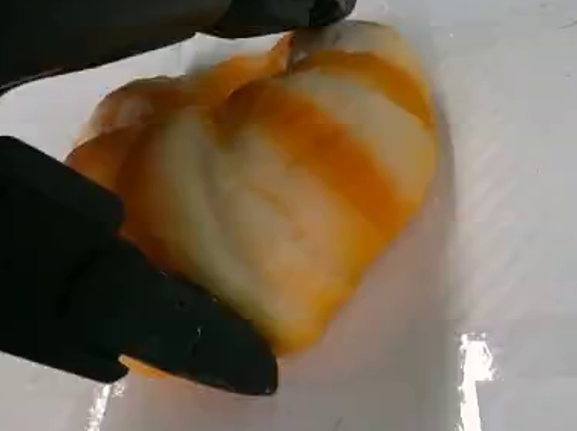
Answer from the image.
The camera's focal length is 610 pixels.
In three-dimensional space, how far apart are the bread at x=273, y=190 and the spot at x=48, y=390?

approximately 9.9 cm

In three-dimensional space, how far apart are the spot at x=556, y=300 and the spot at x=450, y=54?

approximately 8.0 cm

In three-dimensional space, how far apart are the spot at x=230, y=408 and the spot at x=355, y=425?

approximately 3.2 cm

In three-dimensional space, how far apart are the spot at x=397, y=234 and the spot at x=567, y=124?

approximately 5.0 cm

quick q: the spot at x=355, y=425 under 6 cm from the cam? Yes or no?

no

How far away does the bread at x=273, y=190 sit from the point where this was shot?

approximately 12.6 cm

